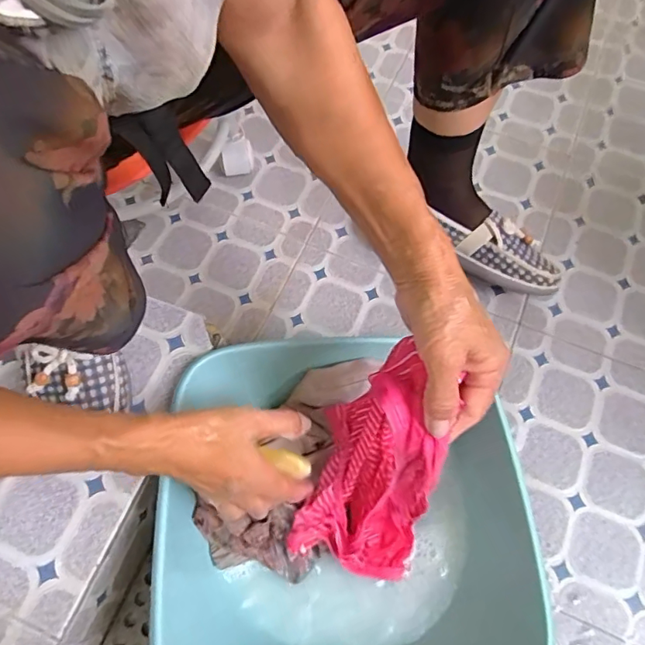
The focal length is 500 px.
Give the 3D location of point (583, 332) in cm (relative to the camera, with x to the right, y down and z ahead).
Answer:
(33.5, 1.2, 64.2)

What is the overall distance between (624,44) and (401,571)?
943 millimetres

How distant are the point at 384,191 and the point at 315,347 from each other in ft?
0.71

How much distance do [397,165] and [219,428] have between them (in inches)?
9.07

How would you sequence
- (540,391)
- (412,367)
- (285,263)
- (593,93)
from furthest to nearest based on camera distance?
(593,93) → (285,263) → (540,391) → (412,367)

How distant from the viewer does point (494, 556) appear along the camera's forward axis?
46.5 centimetres

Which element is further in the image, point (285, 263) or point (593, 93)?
point (593, 93)

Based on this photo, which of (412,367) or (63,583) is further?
(63,583)

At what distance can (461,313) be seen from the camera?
0.33 m

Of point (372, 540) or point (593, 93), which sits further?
point (593, 93)

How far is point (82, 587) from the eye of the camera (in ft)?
1.38

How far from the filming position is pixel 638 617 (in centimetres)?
51.0

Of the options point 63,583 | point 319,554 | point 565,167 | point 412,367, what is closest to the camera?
point 412,367

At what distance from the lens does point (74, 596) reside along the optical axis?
1.368 ft

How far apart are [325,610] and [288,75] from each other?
0.48m

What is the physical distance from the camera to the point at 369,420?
436 mm

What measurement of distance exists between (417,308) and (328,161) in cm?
12.4

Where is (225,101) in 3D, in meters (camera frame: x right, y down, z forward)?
(-0.091, -0.208, 0.472)

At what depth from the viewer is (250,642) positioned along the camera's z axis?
0.46 meters

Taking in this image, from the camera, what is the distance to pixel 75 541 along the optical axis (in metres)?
0.43

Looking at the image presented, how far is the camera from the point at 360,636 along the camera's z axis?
0.48 metres

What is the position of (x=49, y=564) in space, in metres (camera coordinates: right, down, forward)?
(-0.233, 0.207, 0.427)

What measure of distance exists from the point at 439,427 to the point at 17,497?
0.38 m
